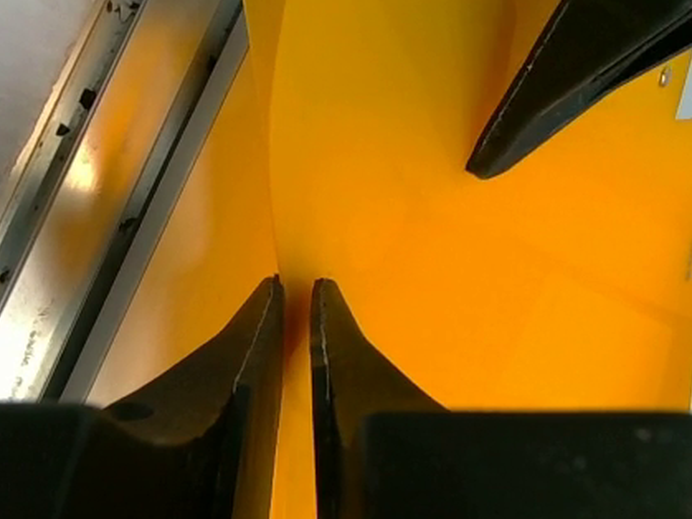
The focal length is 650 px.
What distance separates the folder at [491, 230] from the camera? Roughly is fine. 18 cm
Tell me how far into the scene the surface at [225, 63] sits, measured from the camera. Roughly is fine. 18 cm
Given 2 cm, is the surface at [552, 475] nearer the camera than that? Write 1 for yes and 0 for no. 0
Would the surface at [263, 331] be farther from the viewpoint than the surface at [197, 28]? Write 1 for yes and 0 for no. 0
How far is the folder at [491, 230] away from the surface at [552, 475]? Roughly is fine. 15 cm
